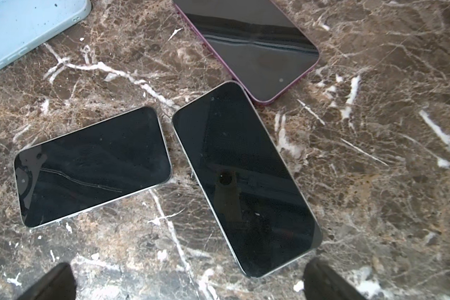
After rotating the image 360 degrees, does the silver-edged phone at (92, 166) appear to the left of the purple-edged phone at (244, 27)?

yes

As the camera sees it, on which side, left or right, is the purple-edged phone at (244, 27) free to be touched without a sideways swipe also catching the silver-edged phone at (92, 166)?

right

